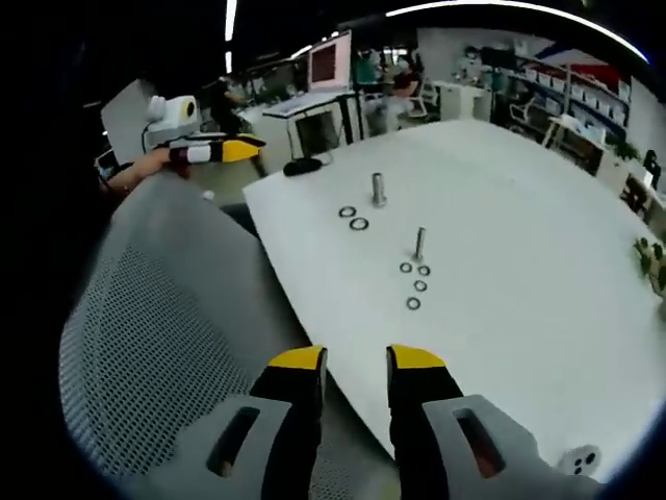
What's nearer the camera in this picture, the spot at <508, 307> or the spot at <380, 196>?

the spot at <508, 307>

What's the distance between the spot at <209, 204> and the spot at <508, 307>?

502 mm

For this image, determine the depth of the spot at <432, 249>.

331 mm

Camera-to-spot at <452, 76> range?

3615 mm

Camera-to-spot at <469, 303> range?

256 mm

